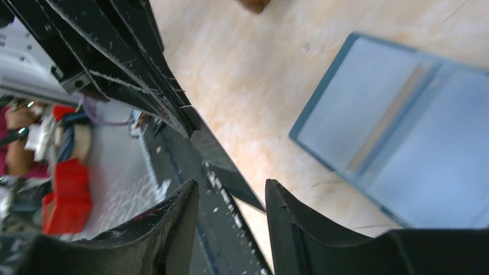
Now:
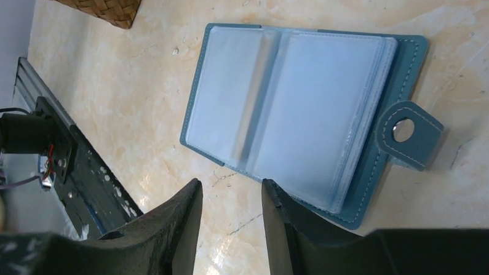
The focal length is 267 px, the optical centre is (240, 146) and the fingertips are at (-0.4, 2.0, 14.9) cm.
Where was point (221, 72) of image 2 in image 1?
[357, 85]
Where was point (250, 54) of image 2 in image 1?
[398, 77]
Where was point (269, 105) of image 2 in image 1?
[406, 133]
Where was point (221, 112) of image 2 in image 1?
[346, 123]
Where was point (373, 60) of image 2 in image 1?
out of view
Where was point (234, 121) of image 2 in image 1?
[359, 136]
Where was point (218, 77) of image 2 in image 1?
[352, 89]
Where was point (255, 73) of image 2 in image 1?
[398, 98]
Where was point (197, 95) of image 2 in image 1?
[321, 98]
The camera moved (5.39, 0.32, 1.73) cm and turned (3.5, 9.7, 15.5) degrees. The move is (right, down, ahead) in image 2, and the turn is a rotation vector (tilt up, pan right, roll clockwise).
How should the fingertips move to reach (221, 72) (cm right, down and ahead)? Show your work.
Same point in image 1: (357, 85)
Lens distortion: small
With the camera's turn undone = (357, 85) rotated by (-3.5, -9.7, -15.5) degrees = (289, 83)
Parallax in x = 289 − 221 = 68 px
Pixels from centre = 289 − 240 = 49 px
Depth = (focal length × move right − pixels from centre × move ahead) ÷ parallax = (267 × 5.39 − 49 × 1.73) ÷ 68 = (1439.13 − 84.77) ÷ 68 = 1354.36 ÷ 68 = 19.9 cm
Right of the camera = (x − centre x) × depth ÷ focal length = (221 − 240) × 19.9 ÷ 267 = -1.4 cm
Down from the camera = (y − centre y) × depth ÷ focal length = (72 − 146) × 19.9 ÷ 267 = -5.5 cm
From the fingertips = (right, down, depth) − fingertips = (-1.4, -5.5, 19.9) − (-0.4, 2.0, 14.9) = (-1.0, -7.5, 5.0) cm
Between the fingers? no
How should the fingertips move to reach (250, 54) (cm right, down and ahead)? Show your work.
Same point in image 1: (398, 77)
Lens distortion: small
With the camera's turn undone = (398, 77) rotated by (-3.5, -9.7, -15.5) degrees = (321, 68)
Parallax in x = 321 − 250 = 71 px
Pixels from centre = 321 − 240 = 81 px
Depth = (focal length × move right − pixels from centre × move ahead) ÷ parallax = (267 × 5.39 − 81 × 1.73) ÷ 71 = (1439.13 − 140.13) ÷ 71 = 1299 ÷ 71 = 18.3 cm
Right of the camera = (x − centre x) × depth ÷ focal length = (250 − 240) × 18.3 ÷ 267 = 0.7 cm
Down from the camera = (y − centre y) × depth ÷ focal length = (54 − 146) × 18.3 ÷ 267 = -6.3 cm
From the fingertips = (right, down, depth) − fingertips = (0.7, -6.3, 18.3) − (-0.4, 2.0, 14.9) = (1.1, -8.3, 3.4) cm
Between the fingers? no
